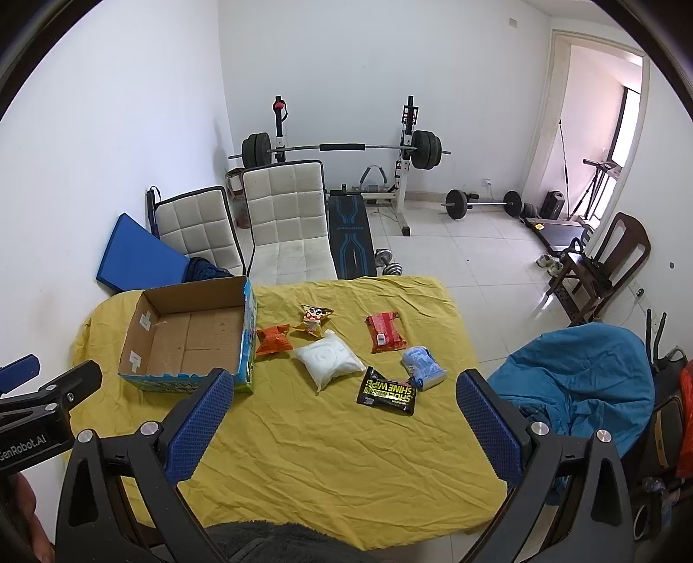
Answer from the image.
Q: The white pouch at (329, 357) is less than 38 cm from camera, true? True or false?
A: false
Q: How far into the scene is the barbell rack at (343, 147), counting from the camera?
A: The camera depth at the barbell rack at (343, 147) is 172.5 cm.
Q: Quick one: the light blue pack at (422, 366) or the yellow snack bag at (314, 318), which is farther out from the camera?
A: Depth comparison of the yellow snack bag at (314, 318) and the light blue pack at (422, 366): the farther is the yellow snack bag.
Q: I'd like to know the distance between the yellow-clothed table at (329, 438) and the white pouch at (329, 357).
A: The real-world distance between the yellow-clothed table at (329, 438) and the white pouch at (329, 357) is approximately 16.6 cm.
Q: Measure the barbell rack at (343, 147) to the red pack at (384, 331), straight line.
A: A straight line from the barbell rack at (343, 147) to the red pack at (384, 331) would be 159.9 cm long.
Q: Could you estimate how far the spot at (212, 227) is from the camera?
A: Looking through the camera, the spot at (212, 227) is about 107.6 cm away.
